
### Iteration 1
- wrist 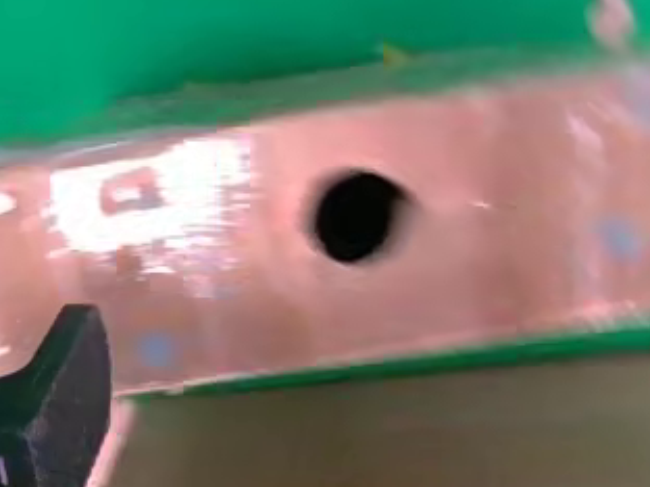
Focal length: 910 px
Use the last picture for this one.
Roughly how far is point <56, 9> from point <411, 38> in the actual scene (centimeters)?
Roughly 15.4 cm

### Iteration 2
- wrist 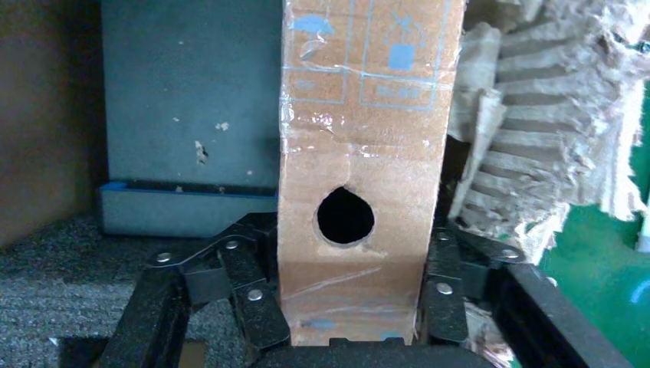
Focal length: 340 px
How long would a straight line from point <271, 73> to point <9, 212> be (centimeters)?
Roughly 22.6 cm
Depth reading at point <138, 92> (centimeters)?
Roughly 26.6 cm
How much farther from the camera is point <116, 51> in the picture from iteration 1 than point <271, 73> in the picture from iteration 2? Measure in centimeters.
13.7 cm
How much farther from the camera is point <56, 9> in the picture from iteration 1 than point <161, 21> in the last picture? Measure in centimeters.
14.4 cm

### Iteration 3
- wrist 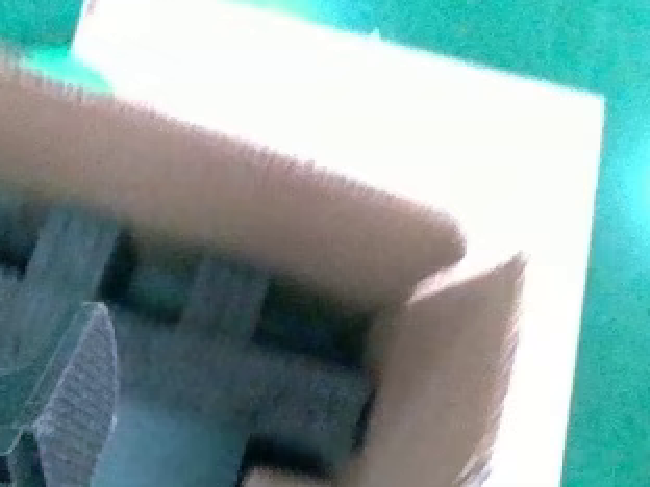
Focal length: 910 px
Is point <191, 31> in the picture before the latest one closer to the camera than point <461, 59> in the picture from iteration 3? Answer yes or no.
Yes
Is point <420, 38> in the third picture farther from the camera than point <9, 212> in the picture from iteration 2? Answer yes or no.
Yes
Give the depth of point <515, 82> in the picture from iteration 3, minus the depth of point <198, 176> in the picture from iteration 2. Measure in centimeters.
26.2 cm
